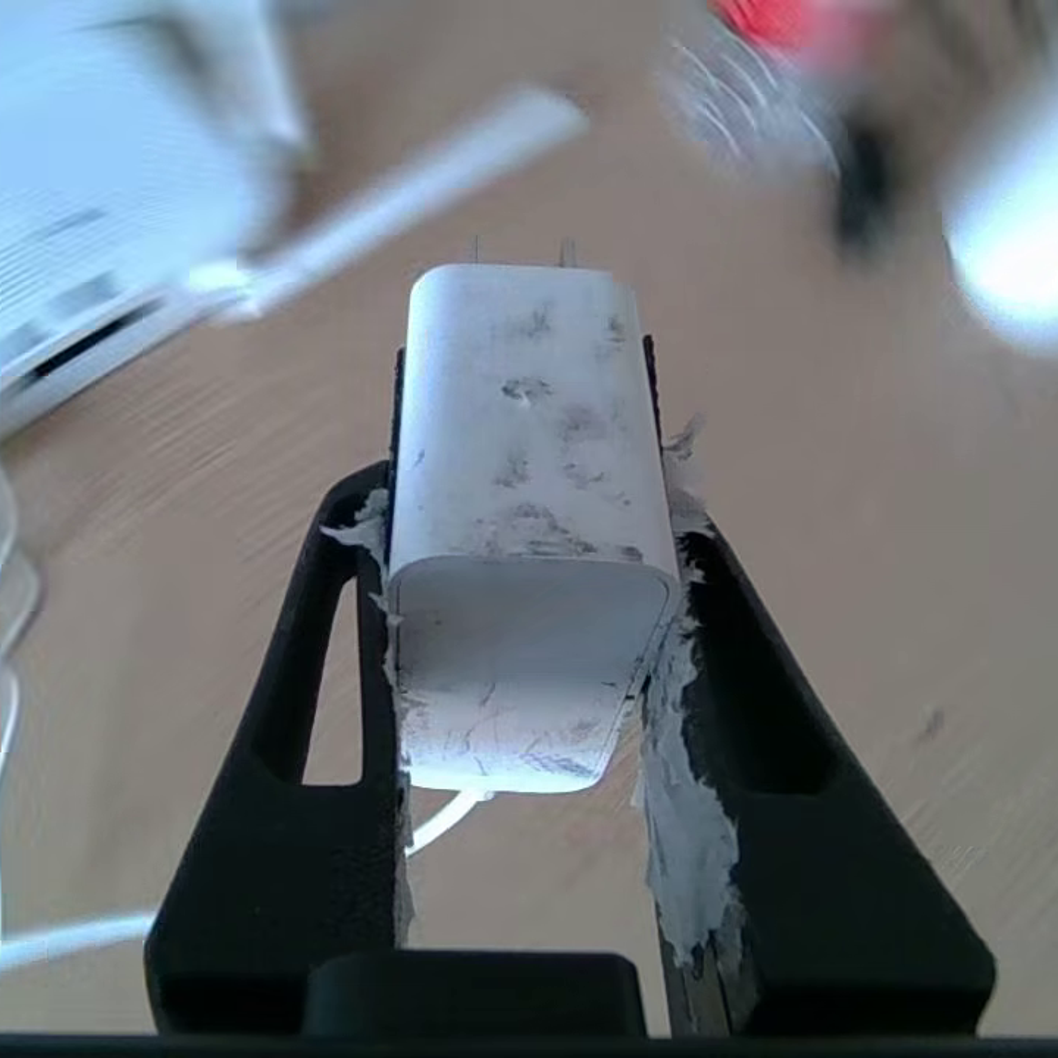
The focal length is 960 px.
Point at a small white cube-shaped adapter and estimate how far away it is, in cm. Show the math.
Location: (532, 589)
Edges: (393, 528), (669, 528)
Size in pixels = 669 - 393 = 276 px
Actual size ≈ 2.7 cm
Depth = focal length · actual size / size in pixels = 960 · 2.7 / 276 = 9.4 cm
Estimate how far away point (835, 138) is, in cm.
42.9
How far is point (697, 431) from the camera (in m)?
0.37
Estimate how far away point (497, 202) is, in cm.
41.1
